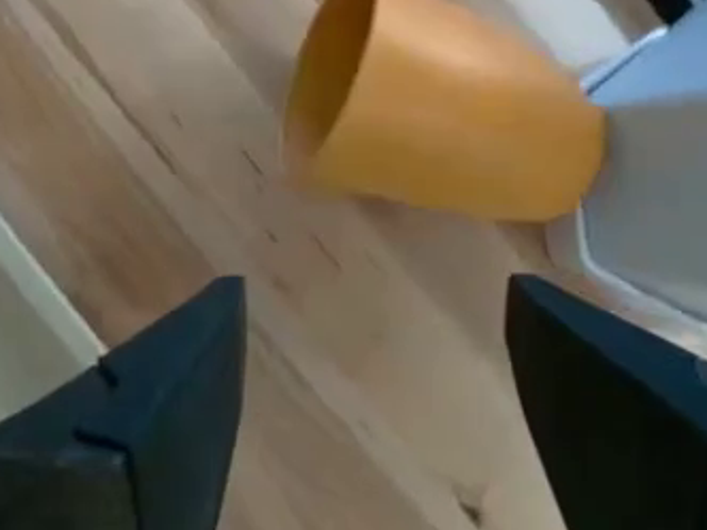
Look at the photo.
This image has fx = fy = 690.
### width of the orange cup @ (446, 120) (centimetres)? Return JSON.
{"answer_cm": 6.8}

